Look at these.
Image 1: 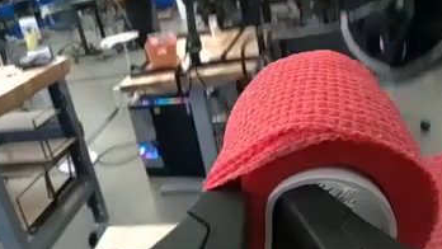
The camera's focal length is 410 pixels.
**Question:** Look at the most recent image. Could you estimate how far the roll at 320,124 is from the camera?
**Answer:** 88 mm.

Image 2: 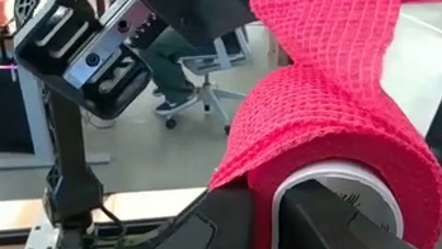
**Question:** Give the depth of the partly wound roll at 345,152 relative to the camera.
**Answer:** 88 mm.

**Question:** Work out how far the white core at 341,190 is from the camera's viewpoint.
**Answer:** 87 mm.

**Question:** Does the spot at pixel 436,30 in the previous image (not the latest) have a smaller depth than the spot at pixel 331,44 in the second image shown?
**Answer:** No.

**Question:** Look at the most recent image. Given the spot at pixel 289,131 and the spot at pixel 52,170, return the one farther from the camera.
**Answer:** The spot at pixel 52,170.

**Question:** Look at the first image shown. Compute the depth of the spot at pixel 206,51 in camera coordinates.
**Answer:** 2260 mm.

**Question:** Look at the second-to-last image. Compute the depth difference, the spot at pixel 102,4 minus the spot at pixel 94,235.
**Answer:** 3006 mm.

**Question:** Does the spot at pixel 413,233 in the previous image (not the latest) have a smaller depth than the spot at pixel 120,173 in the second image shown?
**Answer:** Yes.

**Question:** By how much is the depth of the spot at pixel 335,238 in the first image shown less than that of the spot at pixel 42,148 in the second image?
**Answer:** 2210 mm.

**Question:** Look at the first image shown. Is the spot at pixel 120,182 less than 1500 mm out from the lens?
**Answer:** No.

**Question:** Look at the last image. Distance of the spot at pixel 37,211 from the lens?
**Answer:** 799 mm.

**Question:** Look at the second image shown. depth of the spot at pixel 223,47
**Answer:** 2556 mm.

